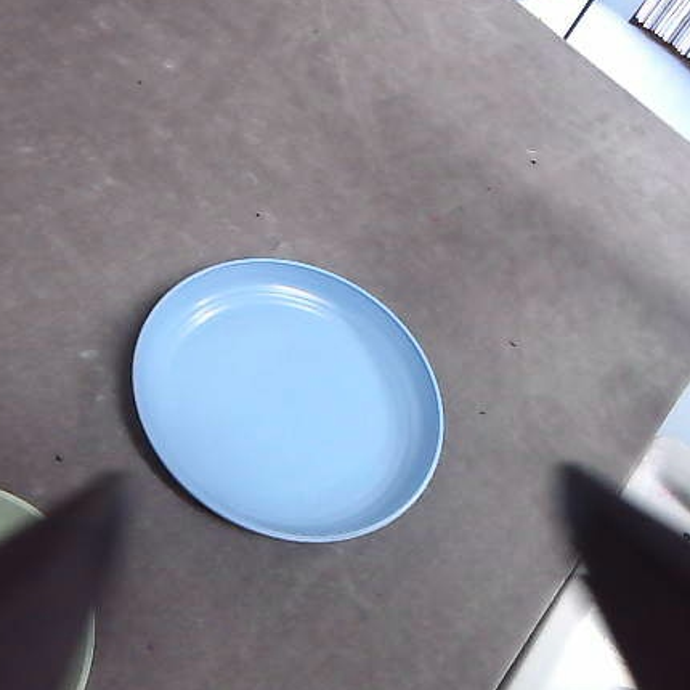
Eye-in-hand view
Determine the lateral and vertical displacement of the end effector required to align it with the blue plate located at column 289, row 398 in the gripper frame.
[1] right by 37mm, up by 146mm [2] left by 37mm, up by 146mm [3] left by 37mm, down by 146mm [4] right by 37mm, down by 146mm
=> 3
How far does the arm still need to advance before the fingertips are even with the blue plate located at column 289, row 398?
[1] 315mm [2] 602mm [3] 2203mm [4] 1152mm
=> 1
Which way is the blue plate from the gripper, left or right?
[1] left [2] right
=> 1
